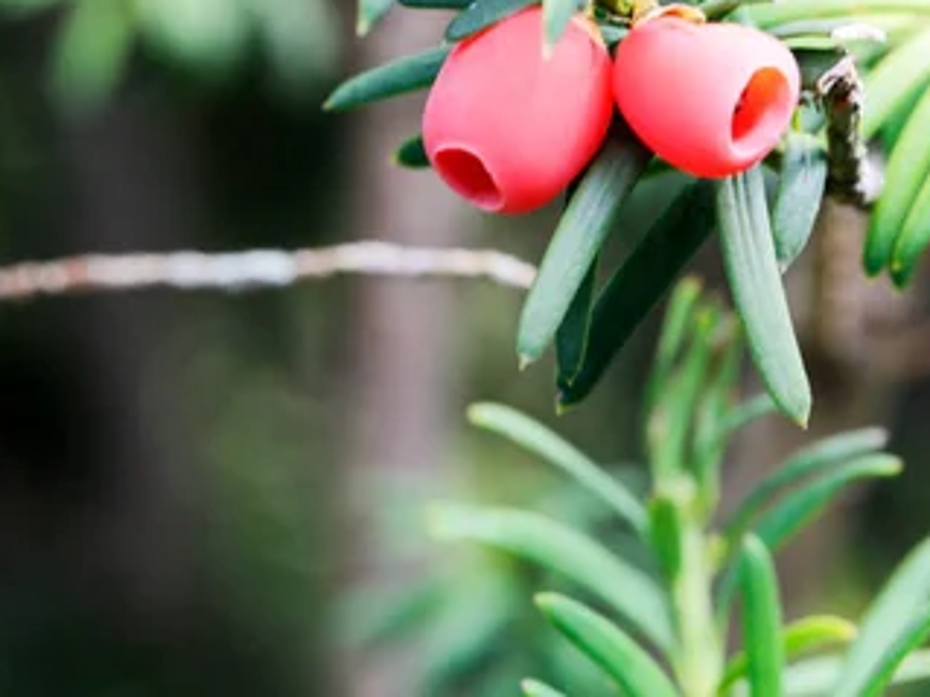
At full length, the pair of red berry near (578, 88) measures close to 2.0 centimetres.
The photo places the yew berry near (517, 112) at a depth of 12.8 centimetres.
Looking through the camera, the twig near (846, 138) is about 14.3 centimetres away.
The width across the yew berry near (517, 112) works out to 0.9 centimetres.
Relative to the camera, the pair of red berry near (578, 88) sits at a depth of 13.1 centimetres.
